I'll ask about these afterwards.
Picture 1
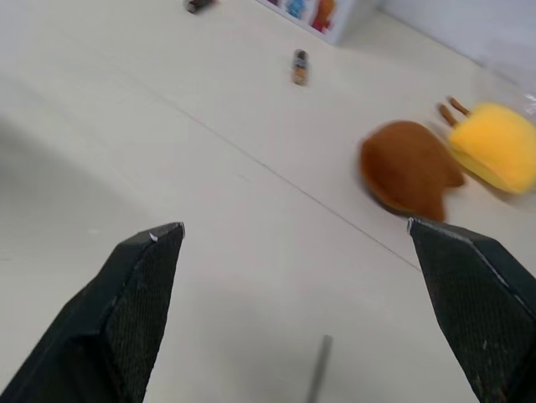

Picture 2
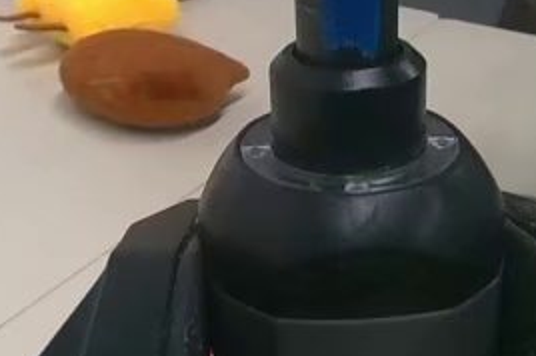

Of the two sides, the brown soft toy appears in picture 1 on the right.
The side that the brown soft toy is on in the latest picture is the left.
